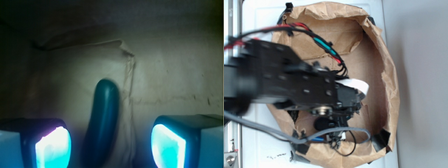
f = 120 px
> Compute the norm of the vector from point [149, 93] to the plastic pickle @ [103, 119]. (Unit: mm)
52 mm
> How far would I have to move to get from point [54, 24] to point [112, 76] in a straight line? (Unit: mm)
77 mm
> What is the true 3D distance from point [136, 36] to point [148, 138]? (Unit: mm)
104 mm
> Given 50 mm, is the plastic pickle @ [103, 119] nearer the camera than that? True or false?
false
> How far into the scene is point [112, 76], counting from the camera? (Unit: mm)
118 mm
> Where along the depth axis is point [81, 143], counting from the camera? (Unit: mm)
113 mm
